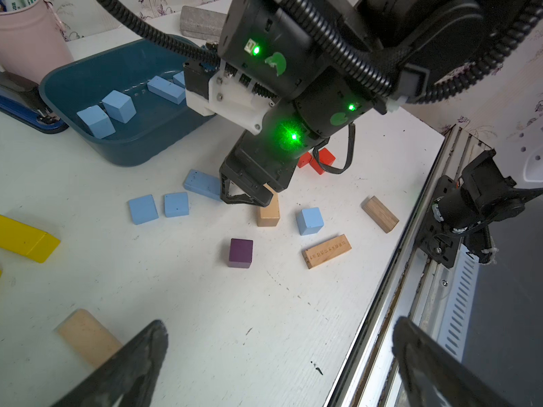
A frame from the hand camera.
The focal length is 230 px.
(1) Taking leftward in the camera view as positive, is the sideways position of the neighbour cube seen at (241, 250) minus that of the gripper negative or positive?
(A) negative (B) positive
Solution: (B) positive
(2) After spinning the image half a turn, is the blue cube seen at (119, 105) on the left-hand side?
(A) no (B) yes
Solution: (A) no
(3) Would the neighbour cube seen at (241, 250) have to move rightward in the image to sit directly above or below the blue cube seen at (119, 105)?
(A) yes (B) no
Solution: (B) no
